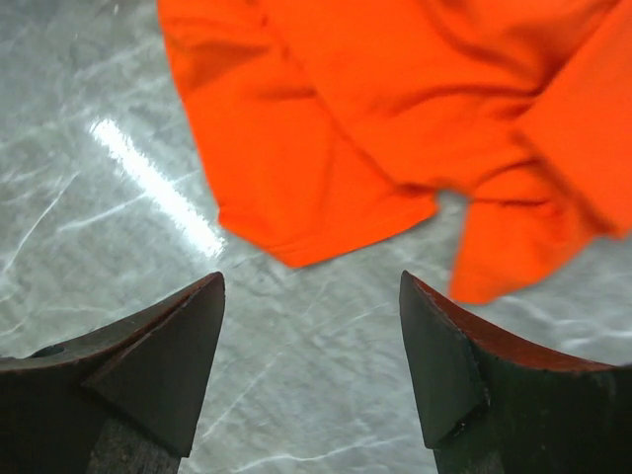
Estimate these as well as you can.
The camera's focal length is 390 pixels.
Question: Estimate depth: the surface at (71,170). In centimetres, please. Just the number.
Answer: 29.5

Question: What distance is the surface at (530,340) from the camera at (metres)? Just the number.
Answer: 0.270

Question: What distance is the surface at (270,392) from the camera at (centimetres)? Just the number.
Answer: 28.4

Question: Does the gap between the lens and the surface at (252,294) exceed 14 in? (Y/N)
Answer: N

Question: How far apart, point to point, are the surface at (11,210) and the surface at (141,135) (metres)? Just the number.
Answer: 0.121

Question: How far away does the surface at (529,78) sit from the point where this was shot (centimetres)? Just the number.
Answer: 24.9

